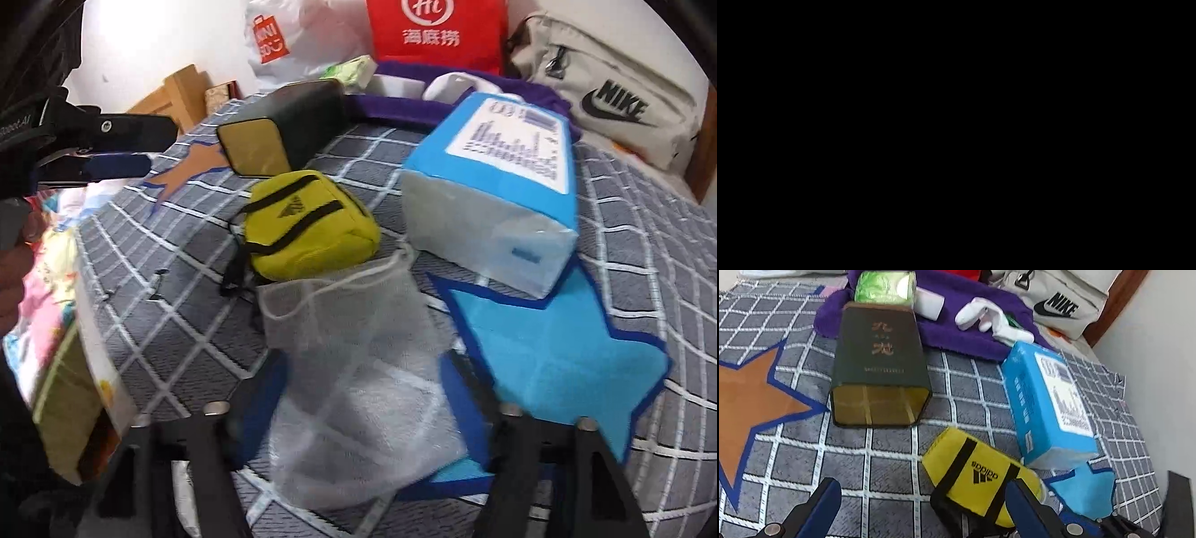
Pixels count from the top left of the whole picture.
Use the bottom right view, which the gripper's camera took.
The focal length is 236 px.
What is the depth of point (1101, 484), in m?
0.25
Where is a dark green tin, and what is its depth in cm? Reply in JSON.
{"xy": [881, 359], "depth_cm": 18.2}
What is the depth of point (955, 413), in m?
0.25
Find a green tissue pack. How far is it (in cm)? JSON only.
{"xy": [885, 286], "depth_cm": 26.4}
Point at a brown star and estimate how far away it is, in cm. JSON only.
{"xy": [732, 397], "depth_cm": 18.4}
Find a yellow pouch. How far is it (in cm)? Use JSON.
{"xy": [973, 478], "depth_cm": 19.5}
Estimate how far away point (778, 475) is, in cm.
16.5
